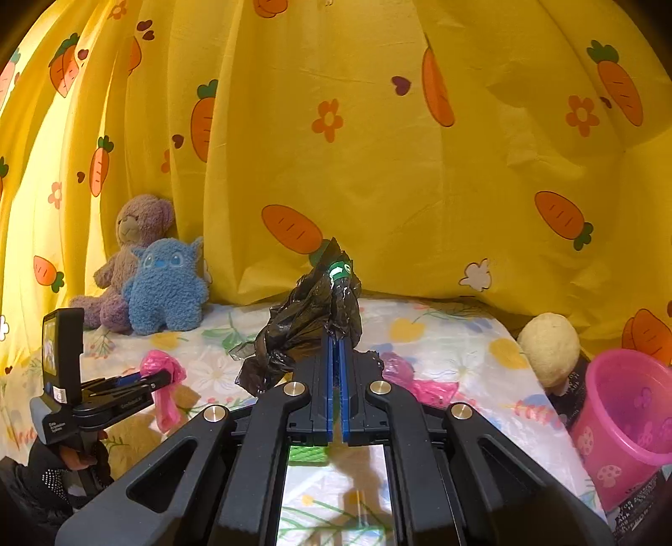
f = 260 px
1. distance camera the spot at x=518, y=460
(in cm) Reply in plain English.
4.1 cm from the camera.
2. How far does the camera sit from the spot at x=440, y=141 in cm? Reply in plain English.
Estimated at 30.2 cm.
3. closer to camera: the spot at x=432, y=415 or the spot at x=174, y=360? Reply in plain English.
The spot at x=432, y=415.
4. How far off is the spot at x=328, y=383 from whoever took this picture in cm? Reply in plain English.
Approximately 8.7 cm.
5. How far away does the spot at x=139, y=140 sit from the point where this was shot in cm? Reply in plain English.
47.1 cm.
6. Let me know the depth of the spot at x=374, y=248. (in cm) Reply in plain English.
Roughly 44.5 cm from the viewpoint.
